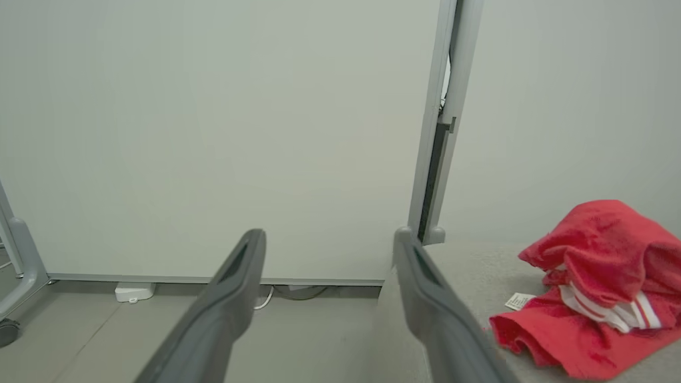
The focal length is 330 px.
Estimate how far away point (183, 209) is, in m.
0.755
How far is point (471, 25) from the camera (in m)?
0.587
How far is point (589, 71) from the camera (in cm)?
61.6
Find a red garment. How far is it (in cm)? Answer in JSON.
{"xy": [630, 278], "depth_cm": 26.2}
